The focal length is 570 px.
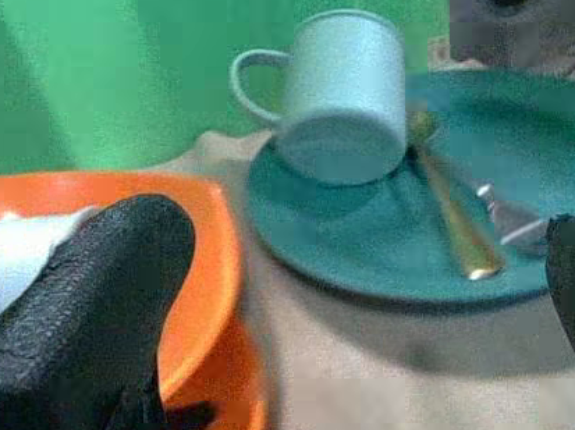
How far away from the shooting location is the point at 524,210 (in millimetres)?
277

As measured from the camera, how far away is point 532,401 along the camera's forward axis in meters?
0.214

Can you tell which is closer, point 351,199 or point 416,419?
point 416,419

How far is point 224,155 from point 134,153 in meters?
0.069

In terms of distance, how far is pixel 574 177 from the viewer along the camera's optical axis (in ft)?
0.958

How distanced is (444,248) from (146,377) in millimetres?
211

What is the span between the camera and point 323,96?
0.978 ft

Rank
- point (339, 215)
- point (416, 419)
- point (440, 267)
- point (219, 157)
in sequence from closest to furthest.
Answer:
point (416, 419) → point (440, 267) → point (339, 215) → point (219, 157)

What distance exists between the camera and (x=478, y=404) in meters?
0.219

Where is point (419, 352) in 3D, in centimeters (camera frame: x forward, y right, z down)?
(24.4, 5.7, 5.9)

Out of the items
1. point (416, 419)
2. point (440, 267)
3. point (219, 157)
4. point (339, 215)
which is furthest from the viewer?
point (219, 157)

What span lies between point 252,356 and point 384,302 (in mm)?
68

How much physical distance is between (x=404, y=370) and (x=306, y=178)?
0.140m

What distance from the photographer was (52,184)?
31.3 cm

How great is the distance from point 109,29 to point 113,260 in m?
0.342

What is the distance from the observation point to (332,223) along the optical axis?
0.313 meters

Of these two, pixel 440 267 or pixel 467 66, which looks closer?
pixel 440 267

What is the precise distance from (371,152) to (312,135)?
0.111 feet

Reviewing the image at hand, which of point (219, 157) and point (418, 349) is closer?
point (418, 349)

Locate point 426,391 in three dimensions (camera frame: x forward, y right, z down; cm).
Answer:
(22.9, 5.6, 7.1)

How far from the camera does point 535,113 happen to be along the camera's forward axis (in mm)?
332

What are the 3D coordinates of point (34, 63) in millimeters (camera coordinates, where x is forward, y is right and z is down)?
(374, -165, -100)

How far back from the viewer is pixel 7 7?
353 millimetres
